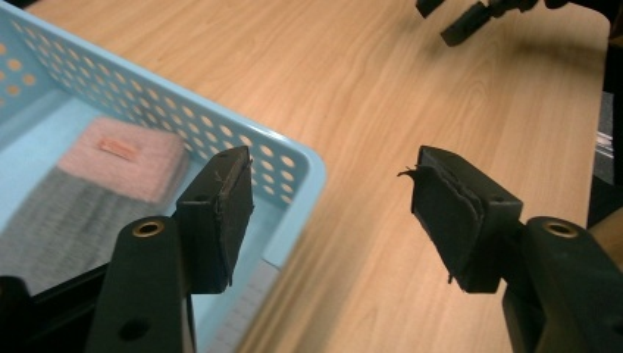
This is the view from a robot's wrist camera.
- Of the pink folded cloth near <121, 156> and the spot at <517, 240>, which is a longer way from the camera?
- the pink folded cloth near <121, 156>
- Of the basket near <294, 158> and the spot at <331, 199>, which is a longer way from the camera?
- the spot at <331, 199>
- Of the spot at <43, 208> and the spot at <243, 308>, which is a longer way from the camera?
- the spot at <43, 208>
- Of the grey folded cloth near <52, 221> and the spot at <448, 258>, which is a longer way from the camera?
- the grey folded cloth near <52, 221>
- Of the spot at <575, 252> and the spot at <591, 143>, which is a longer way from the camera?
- the spot at <591, 143>
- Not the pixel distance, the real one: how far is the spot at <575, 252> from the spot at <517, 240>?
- 12 mm
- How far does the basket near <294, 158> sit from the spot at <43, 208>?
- 169 mm
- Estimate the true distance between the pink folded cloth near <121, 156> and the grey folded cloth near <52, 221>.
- 57 mm
